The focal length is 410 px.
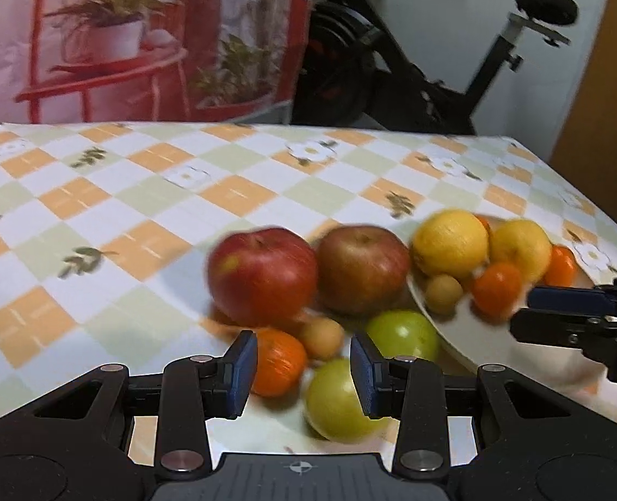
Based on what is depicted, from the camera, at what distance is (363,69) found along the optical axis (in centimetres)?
130.1

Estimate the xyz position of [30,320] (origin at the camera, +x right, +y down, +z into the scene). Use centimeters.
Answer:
(-18.8, 4.8, 22.6)

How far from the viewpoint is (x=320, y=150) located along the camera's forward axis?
47.7cm

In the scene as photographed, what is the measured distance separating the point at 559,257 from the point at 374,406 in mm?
297

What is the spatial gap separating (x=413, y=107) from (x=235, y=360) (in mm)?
1341

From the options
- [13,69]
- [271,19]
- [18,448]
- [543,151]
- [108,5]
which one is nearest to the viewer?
[18,448]

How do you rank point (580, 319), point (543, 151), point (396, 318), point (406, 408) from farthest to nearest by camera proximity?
point (543, 151) > point (396, 318) > point (580, 319) > point (406, 408)

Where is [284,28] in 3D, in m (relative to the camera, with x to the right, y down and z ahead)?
(-0.075, -0.707, 1.159)

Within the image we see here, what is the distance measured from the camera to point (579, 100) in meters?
0.723

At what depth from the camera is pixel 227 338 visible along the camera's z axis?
250mm

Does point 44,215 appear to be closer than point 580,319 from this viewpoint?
No

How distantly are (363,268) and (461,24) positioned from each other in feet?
4.691

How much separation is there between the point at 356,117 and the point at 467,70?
0.468 metres

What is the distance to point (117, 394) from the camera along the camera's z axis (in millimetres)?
81

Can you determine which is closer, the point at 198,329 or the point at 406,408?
the point at 406,408

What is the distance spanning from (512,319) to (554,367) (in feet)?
0.368

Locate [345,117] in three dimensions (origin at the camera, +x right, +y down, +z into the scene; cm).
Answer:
(13.6, -49.1, 144.2)

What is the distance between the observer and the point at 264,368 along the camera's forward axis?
0.677 feet

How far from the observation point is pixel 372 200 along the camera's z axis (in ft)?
1.335

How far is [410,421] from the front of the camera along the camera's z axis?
74 millimetres

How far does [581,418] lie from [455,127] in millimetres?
1313

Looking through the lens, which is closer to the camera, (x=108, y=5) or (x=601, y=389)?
(x=601, y=389)

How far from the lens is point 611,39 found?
1.992 ft
